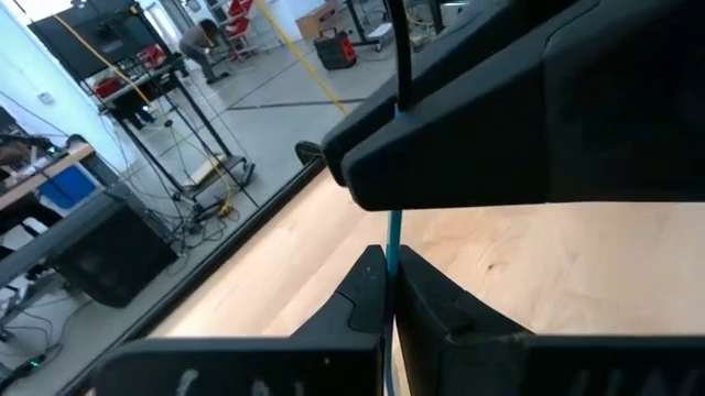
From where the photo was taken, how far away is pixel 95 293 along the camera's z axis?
2.11 metres

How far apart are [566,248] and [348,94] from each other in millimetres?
3476

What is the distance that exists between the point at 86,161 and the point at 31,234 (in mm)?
887

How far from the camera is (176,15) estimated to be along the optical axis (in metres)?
4.83

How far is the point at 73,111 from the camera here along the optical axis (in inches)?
150.36

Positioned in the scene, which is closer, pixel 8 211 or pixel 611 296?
pixel 611 296

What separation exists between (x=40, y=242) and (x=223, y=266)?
2364 millimetres

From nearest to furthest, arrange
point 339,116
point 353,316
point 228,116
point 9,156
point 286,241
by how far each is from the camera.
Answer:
point 353,316 < point 286,241 < point 9,156 < point 339,116 < point 228,116

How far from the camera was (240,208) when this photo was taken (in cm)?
256.2

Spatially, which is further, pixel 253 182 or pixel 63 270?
pixel 253 182

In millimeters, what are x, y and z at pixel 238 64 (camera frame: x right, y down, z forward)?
(-2021, -2382, 6151)

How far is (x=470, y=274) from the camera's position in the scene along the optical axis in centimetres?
32.3

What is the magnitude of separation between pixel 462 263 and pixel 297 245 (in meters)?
0.22

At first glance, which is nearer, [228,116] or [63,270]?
[63,270]

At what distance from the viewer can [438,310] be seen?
2.57 inches

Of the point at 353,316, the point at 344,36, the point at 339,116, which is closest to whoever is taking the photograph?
the point at 353,316

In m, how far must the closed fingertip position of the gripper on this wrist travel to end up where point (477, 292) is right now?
0.23

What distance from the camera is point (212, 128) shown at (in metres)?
2.97

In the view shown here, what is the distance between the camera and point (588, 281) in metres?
0.28

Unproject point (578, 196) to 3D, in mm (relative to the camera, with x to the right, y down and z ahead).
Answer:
(46, -1, 72)

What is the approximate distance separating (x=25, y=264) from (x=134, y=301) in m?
0.63

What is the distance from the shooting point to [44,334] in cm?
227.2

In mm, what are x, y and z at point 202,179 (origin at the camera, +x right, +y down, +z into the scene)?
(-1210, -173, 2813)

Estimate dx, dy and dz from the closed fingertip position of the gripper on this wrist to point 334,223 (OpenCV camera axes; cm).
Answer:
(-3.7, 1.0, 36.0)

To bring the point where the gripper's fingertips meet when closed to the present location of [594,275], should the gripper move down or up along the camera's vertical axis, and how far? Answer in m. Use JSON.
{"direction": "down", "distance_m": 0.039}

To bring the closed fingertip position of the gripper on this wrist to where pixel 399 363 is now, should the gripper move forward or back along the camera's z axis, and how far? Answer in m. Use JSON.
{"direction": "forward", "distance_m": 0.174}
